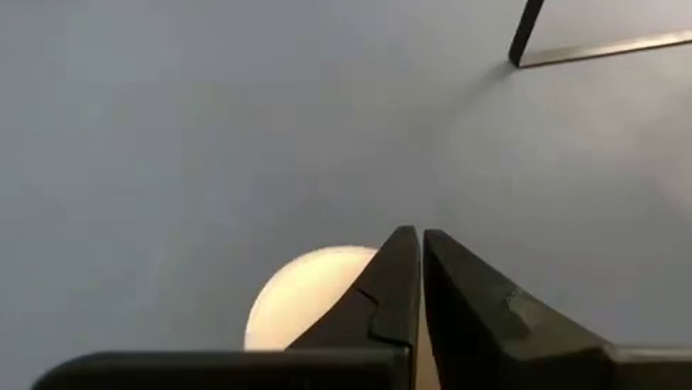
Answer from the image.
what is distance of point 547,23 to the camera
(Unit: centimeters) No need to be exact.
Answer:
28
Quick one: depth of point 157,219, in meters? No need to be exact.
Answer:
0.19
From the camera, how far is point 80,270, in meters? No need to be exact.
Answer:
0.17
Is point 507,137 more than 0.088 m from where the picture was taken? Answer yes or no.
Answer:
Yes
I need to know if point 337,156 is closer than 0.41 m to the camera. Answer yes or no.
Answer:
Yes
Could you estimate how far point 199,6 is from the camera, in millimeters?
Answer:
270
